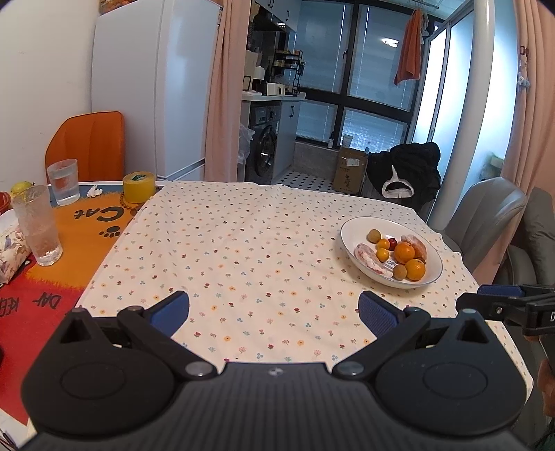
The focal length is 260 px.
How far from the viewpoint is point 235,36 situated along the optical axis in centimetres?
104.8

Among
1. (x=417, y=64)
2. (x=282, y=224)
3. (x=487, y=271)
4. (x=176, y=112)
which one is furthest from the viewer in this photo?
(x=417, y=64)

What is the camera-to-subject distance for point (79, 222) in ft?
1.43

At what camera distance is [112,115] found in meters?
0.90

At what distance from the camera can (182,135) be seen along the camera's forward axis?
107.0cm

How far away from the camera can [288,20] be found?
190.8 centimetres

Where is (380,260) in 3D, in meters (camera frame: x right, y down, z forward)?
(0.191, 0.052, 0.440)

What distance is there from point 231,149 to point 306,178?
161.8 cm

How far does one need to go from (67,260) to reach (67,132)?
969mm

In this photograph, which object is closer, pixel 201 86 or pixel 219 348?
pixel 219 348

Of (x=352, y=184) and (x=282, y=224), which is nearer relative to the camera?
(x=282, y=224)

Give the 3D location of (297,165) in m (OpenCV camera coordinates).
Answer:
(0.270, -0.798, 3.024)

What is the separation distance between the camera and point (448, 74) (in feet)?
4.48

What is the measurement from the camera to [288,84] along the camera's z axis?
8.432ft

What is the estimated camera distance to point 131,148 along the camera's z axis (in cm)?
99.8

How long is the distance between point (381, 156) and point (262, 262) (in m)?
1.17

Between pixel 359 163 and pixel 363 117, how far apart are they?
61.9cm
